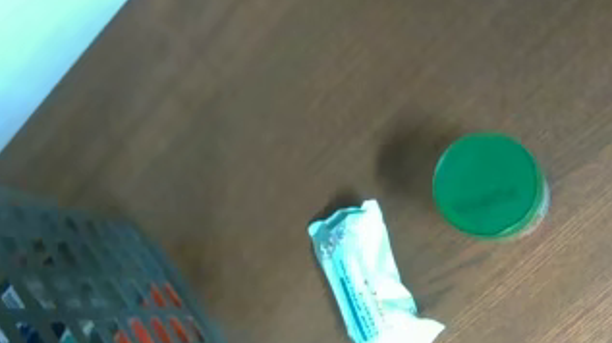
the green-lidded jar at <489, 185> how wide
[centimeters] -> 7.0 cm
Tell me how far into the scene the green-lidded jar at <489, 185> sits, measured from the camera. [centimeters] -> 38.9 cm
